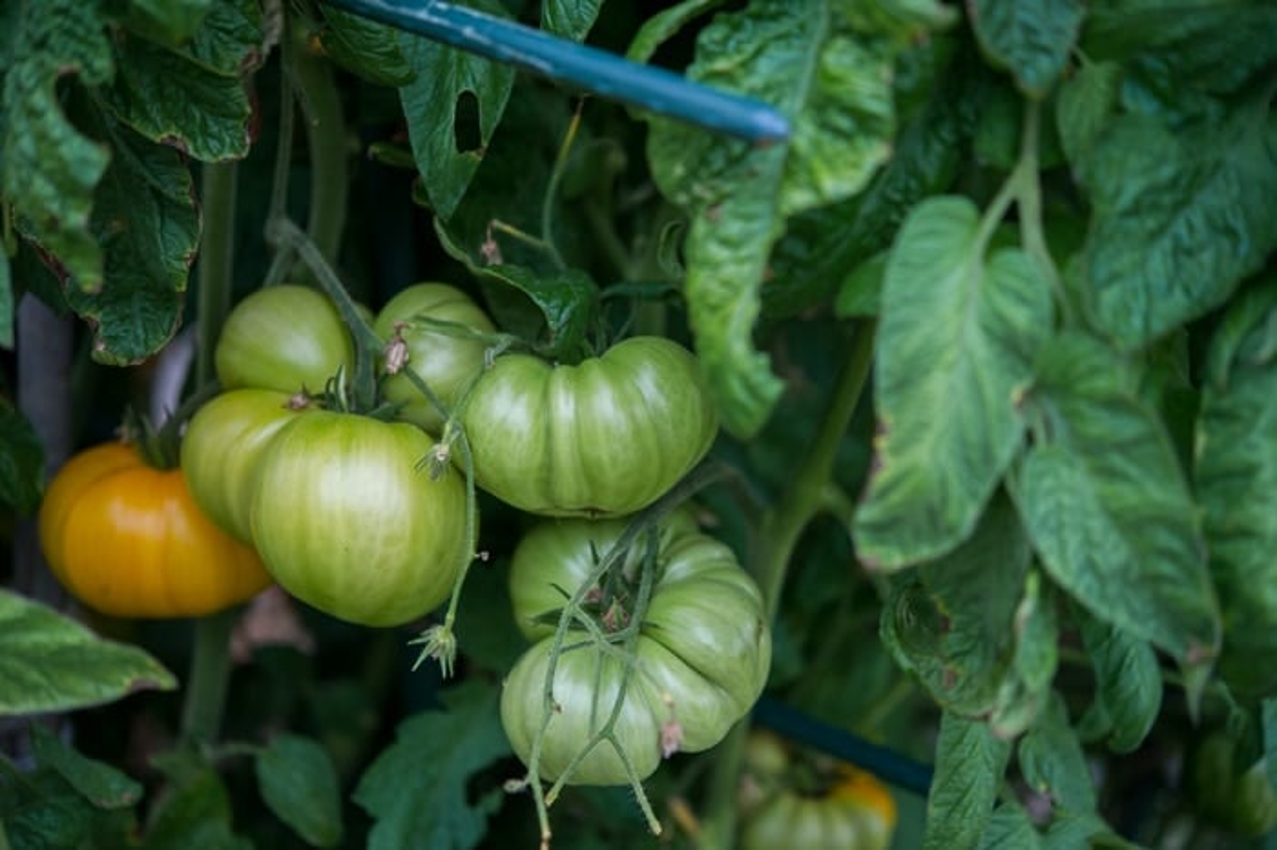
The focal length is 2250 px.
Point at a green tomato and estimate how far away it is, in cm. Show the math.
Position in the image: (668, 652)
Endpoints: (502, 719), (757, 590)
Span in pixels = √((757 - 502)² + (719 - 590)²) = 286 px
Physical span ≈ 9.0 cm
Distance = focal length × physical span / span in pixels = 2250 × 9.0 / 286 = 70.8 cm
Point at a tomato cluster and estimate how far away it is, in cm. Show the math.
Position in the image: (416, 507)
Endpoints: (83, 458), (767, 628)
Span in pixels = √((767 - 83)² + (628 - 458)²) = 705 px
Physical span ≈ 22.0 cm
Distance = focal length × physical span / span in pixels = 2250 × 22.0 / 705 = 70.2 cm
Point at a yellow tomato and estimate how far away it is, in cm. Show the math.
Position in the image: (139, 540)
Endpoints: (48, 491), (247, 597)
Span in pixels = √((247 - 48)² + (597 - 491)²) = 225 px
Physical span ≈ 8.0 cm
Distance = focal length × physical span / span in pixels = 2250 × 8.0 / 225 = 80.0 cm
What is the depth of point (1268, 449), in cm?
59.2
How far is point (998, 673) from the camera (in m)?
0.639
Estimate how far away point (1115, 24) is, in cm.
59.8
